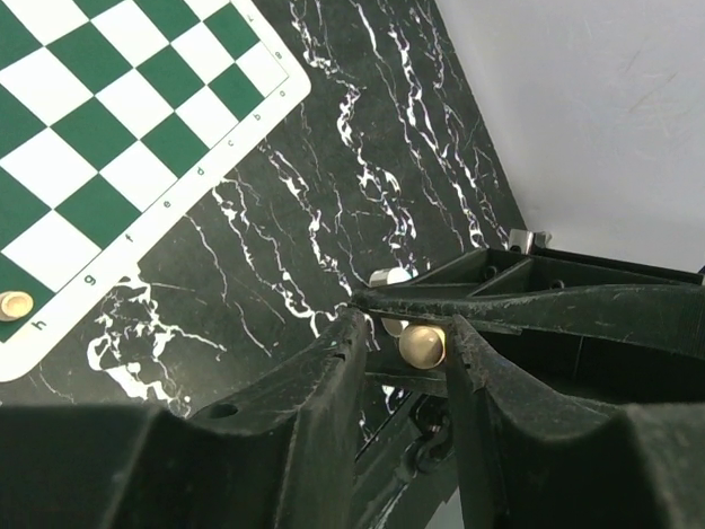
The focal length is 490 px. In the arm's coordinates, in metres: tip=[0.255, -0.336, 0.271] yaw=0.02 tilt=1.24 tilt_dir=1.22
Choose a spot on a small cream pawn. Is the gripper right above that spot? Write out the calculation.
Small cream pawn: pixel (12, 303)
Spot straight below the gripper: (121, 340)
Error right in the image ≈ -0.061 m
Error up in the image ≈ 0.018 m
Image right, in the arm's axes = (cos(yaw), sin(yaw)) = (cos(0.02), sin(0.02)) = (1.000, 0.020)
Image up, in the arm's axes = (-sin(yaw), cos(yaw)) = (-0.020, 1.000)
Move = error right × image right + error up × image up = -0.061 × (1.000, 0.020) + 0.018 × (-0.020, 1.000) = (-0.061, 0.017) m
Target = tip + move = (0.255, -0.336) + (-0.061, 0.017) = (0.194, -0.319) m
Distance to move = √((-0.061)² + 0.017²) = 0.063 m
Lined up (within 0.02 m)? 0.063 ≥ 0.02, so no
